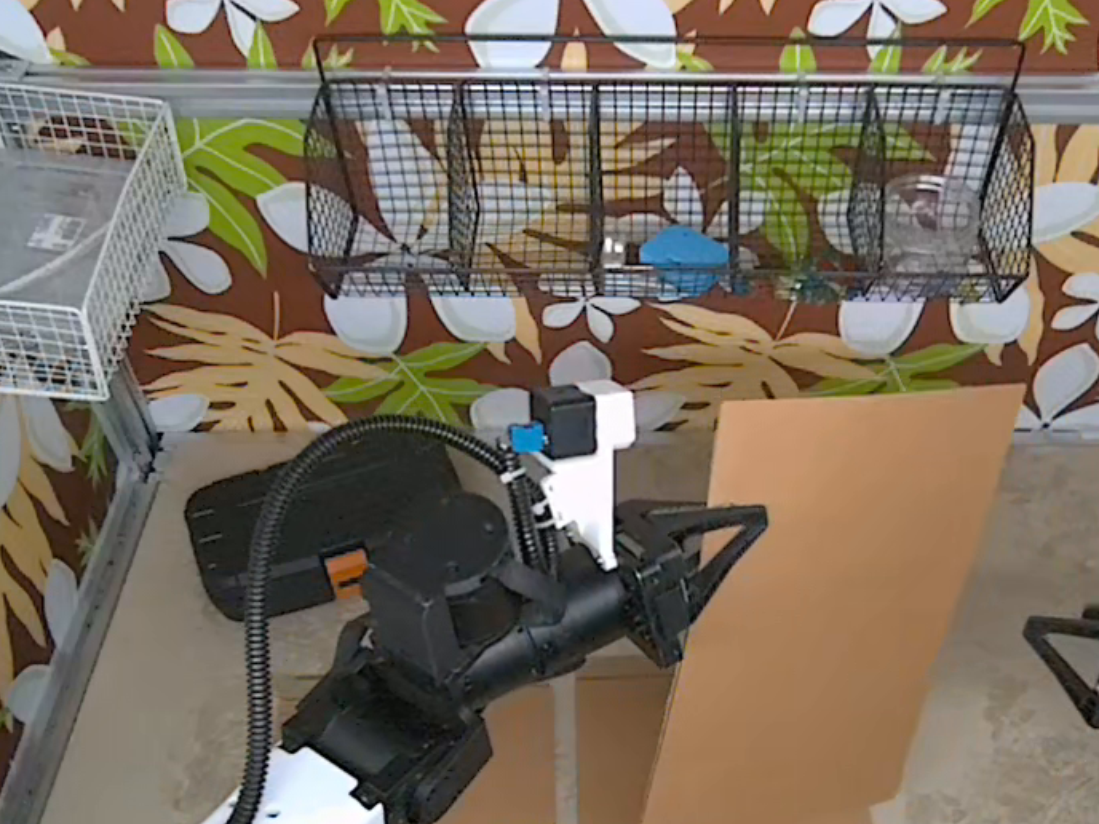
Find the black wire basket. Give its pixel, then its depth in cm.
(702, 170), 101.1 cm
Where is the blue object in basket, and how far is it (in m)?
(687, 262), 0.958 m
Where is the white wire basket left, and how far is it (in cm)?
(67, 216), 88.7 cm
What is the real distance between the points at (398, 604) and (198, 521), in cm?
64.3
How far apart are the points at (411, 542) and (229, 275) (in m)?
0.689
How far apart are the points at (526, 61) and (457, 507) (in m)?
0.543
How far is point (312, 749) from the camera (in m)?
0.548
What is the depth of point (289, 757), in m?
0.543
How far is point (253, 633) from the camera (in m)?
0.518
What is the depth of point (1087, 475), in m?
1.212
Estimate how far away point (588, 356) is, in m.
1.186
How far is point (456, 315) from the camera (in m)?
1.154
